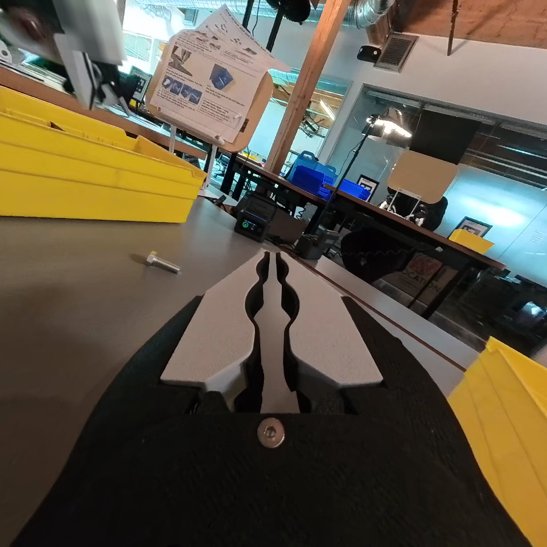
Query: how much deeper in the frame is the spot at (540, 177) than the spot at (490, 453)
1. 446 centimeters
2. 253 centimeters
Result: 2
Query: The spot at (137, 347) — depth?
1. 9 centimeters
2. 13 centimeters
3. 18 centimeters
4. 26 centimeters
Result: 3
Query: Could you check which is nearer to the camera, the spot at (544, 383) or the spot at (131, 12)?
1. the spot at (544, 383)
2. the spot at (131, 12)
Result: 1
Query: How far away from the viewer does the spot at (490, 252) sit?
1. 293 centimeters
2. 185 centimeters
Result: 1
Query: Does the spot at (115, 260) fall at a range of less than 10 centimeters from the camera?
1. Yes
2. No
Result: 2
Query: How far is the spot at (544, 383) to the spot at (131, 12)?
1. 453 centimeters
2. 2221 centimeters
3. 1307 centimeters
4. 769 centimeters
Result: 4
